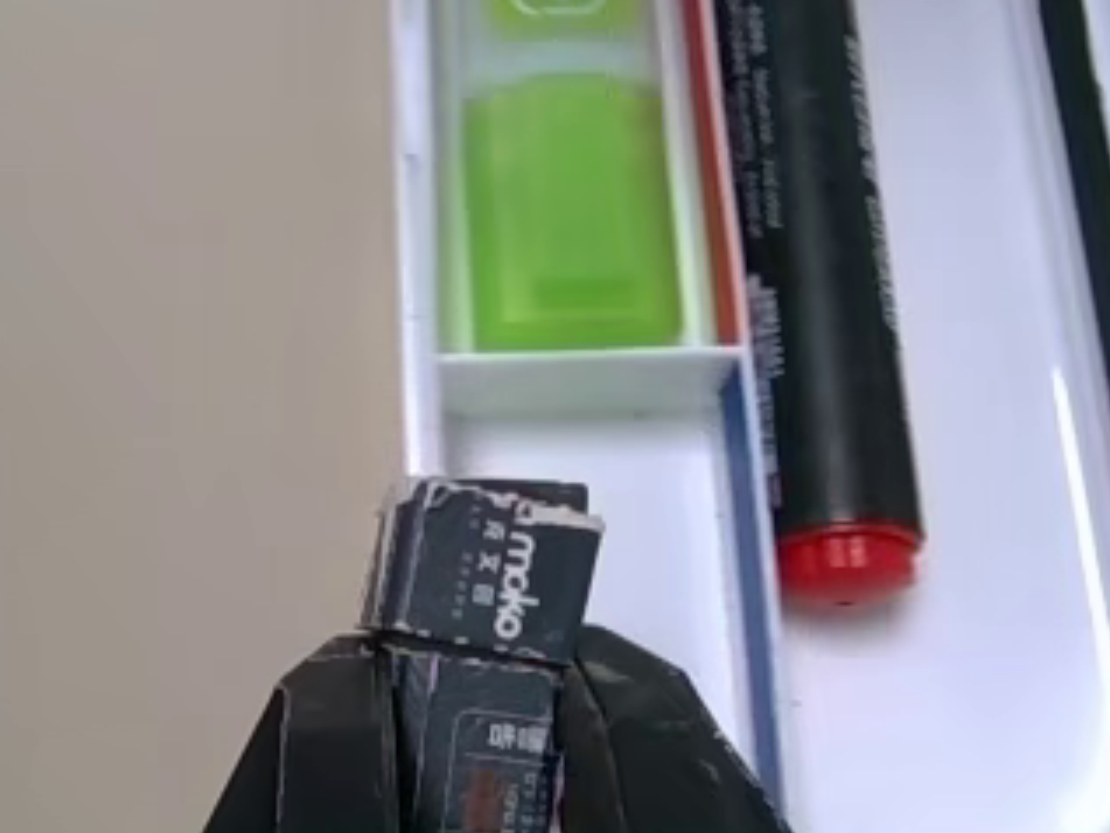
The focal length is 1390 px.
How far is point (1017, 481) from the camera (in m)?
0.164
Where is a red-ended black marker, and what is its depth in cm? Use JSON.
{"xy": [796, 127], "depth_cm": 16.6}
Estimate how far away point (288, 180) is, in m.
0.184
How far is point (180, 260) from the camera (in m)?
0.182
